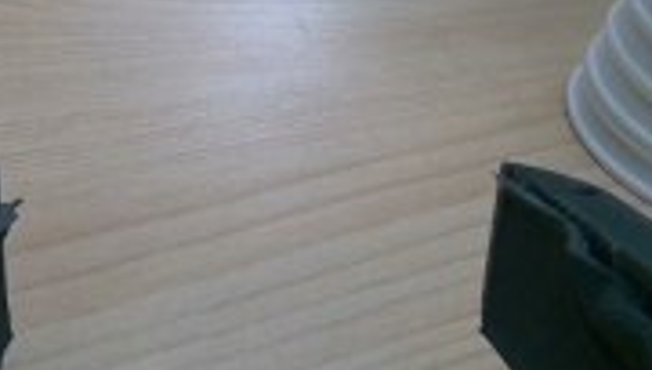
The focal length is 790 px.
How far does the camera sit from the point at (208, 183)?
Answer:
0.218 meters
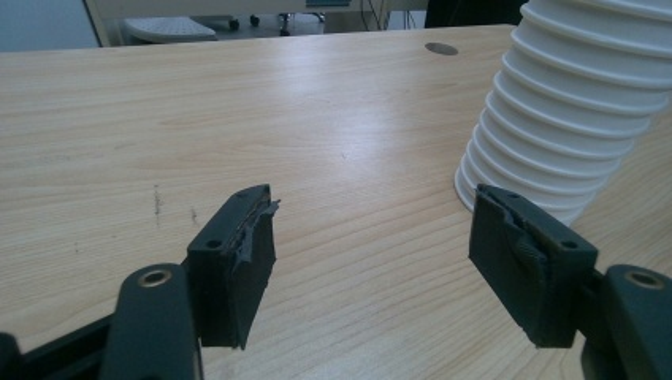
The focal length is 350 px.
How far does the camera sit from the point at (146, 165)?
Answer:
0.250 meters
